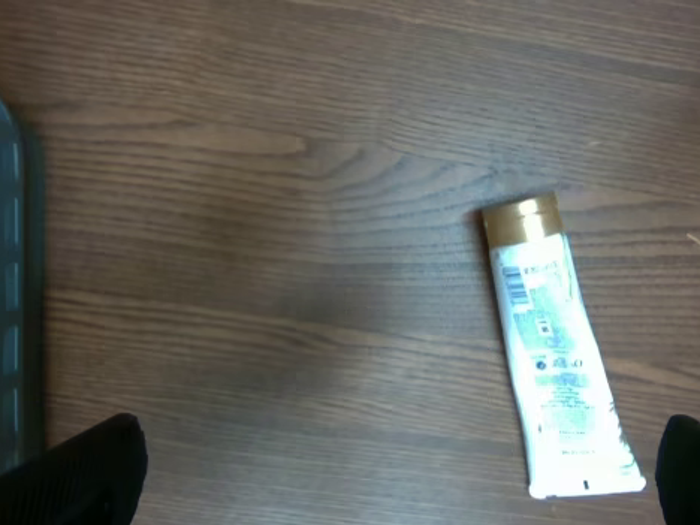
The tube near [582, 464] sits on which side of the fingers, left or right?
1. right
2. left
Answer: 1
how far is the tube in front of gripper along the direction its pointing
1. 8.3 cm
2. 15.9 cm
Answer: 2
